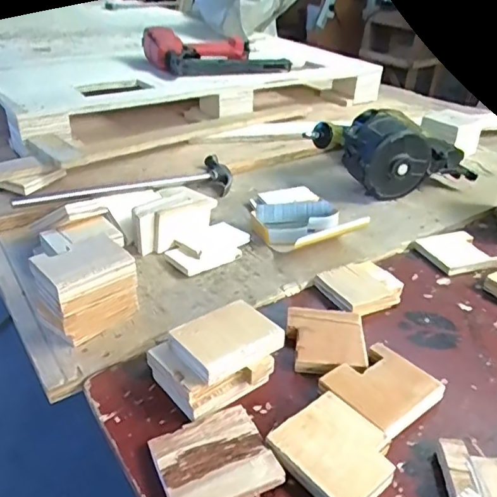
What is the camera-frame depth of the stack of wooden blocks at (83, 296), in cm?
57.6
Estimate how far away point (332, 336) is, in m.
0.552
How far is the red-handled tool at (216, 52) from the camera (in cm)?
119.7
